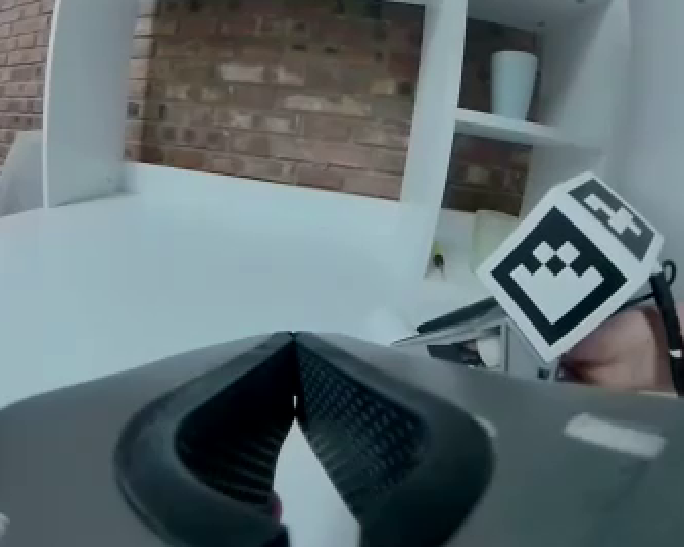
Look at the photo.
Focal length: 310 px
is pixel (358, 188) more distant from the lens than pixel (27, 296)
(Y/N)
Y

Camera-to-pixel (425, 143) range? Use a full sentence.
The estimated depth of pixel (425, 143) from the camera is 457 millimetres.

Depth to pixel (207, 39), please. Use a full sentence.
The estimated depth of pixel (207, 39) from the camera is 568 millimetres.

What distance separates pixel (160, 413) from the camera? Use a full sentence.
From where the picture was taken, pixel (160, 413) is about 58 millimetres away.

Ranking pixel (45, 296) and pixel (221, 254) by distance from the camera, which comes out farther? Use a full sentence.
Measured from the camera, the farther of pixel (45, 296) and pixel (221, 254) is pixel (221, 254).

